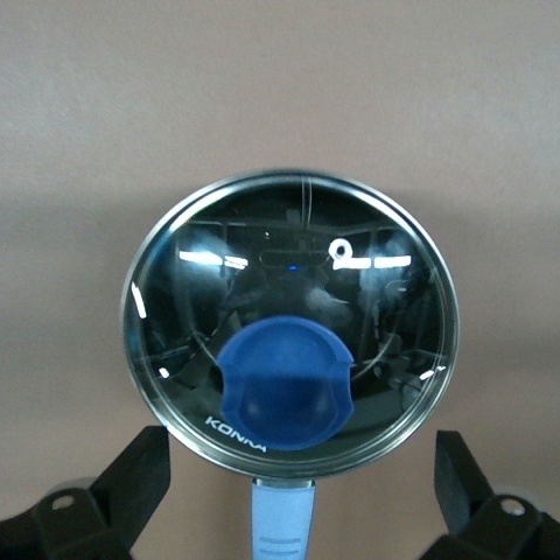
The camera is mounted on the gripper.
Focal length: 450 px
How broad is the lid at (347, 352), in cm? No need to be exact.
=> That'd be about 17 centimeters.
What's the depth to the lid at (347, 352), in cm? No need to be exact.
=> Roughly 18 centimeters from the viewpoint.
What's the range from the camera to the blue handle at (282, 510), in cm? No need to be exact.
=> The camera is 26 centimeters from the blue handle at (282, 510).
